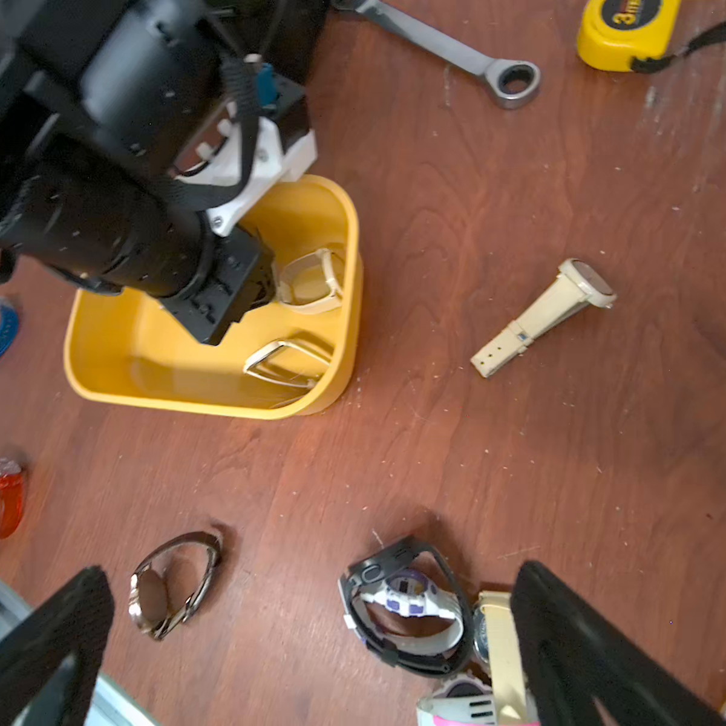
**Question:** If you cropped inward from the left edge of this photo, which would be cut off first, the tape measure seen at (626, 28) or the spanner seen at (509, 79)? Answer in JSON.
**Answer:** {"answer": "the spanner"}

**Question:** If a sideways scanning beam hits the tape measure seen at (626, 28) after the spanner seen at (509, 79), is it travelling toward the left or right? Answer in JSON.
**Answer:** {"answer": "right"}

